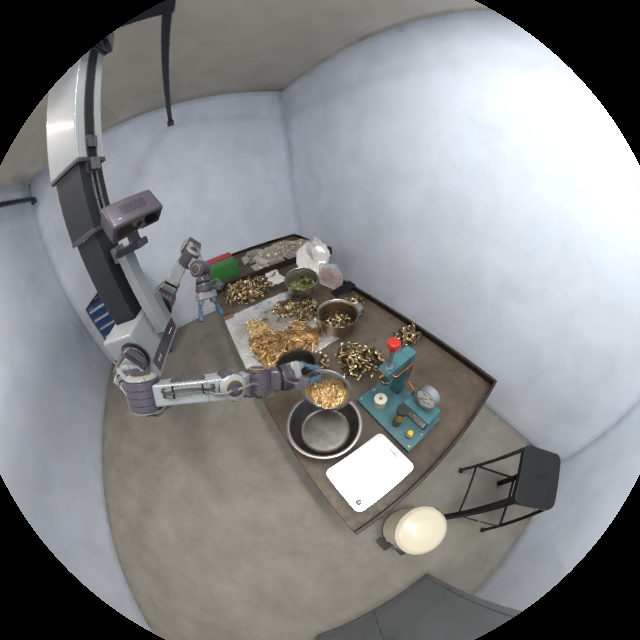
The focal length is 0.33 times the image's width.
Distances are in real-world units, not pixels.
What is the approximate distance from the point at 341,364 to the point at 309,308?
0.382 m

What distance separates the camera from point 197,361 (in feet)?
6.388

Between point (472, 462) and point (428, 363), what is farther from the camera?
point (472, 462)

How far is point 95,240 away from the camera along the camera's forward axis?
0.352m

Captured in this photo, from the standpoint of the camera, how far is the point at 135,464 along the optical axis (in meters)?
1.018

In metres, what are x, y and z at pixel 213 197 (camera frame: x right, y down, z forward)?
(-1.201, -1.381, 1.932)

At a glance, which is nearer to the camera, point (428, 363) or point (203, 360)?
point (428, 363)

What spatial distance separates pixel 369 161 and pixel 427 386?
1624mm

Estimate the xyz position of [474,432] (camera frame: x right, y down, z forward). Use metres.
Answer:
(1.131, 0.824, 1.127)

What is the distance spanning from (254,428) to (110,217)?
1.509m

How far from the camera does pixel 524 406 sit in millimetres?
939

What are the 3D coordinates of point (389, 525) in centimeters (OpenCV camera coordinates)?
(34.9, 103.1, 67.9)

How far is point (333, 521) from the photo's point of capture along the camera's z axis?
0.850m

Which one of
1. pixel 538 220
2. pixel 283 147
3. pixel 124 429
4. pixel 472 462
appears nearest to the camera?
pixel 538 220

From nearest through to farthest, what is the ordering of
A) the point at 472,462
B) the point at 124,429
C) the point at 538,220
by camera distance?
1. the point at 538,220
2. the point at 472,462
3. the point at 124,429

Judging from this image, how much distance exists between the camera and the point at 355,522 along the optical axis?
0.394 meters

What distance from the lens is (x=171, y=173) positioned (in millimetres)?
1503

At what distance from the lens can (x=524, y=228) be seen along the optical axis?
26.35 inches

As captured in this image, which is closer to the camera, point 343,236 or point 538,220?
point 538,220

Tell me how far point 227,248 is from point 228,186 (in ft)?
2.507

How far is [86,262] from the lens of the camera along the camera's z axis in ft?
1.211

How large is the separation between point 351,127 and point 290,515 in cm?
279.4

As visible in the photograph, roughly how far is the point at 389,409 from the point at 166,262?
2597 millimetres
